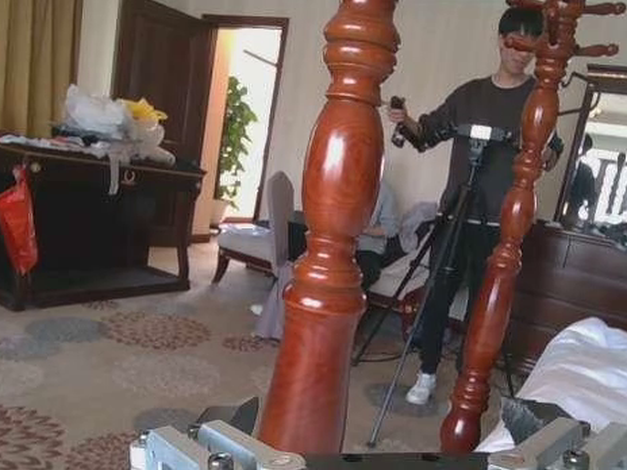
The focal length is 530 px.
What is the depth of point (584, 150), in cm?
334.0
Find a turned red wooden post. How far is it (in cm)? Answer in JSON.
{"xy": [306, 403], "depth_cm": 56.4}
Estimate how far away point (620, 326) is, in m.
2.970
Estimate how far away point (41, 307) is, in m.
2.741
